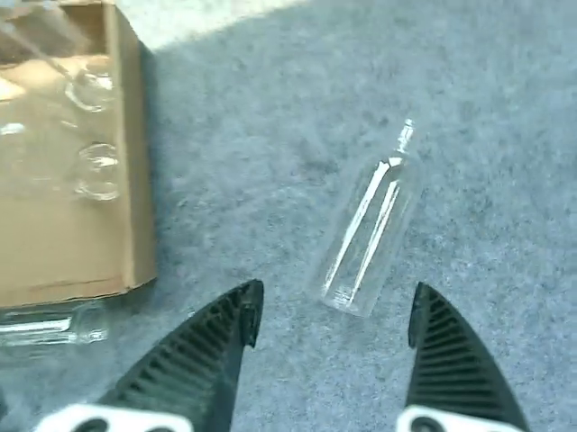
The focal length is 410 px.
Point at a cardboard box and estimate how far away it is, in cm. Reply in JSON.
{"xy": [67, 249], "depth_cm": 25.0}
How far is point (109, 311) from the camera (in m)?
0.250
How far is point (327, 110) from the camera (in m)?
0.251
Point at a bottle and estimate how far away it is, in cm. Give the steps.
Location: (349, 278)
Endpoints: (336, 308), (412, 122)
Size in pixels = √((412 - 336)² + (308 - 122)²) = 201 px
Physical size ≈ 12.4 cm
Depth = focal length × physical size / size in pixels = 410 × 12.4 / 201 = 25.3 cm
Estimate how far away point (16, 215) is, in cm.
25.0
